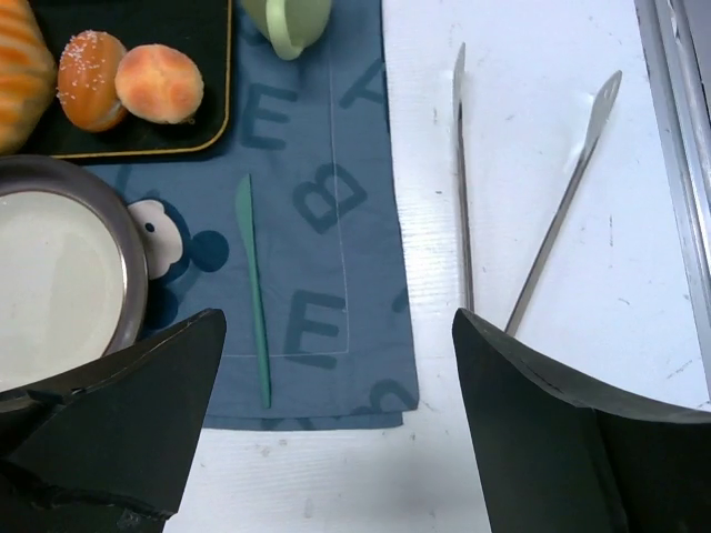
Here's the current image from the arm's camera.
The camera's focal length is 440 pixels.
<question>Seen from the camera, would moving leftward make the gripper's sideways miss of the round bun seen at 159,80 worse?</question>
<answer>No.</answer>
<question>If this photo were flipped vertically, which side would the plate seen at 72,254 be on, right or left?</question>
<answer>Left.</answer>
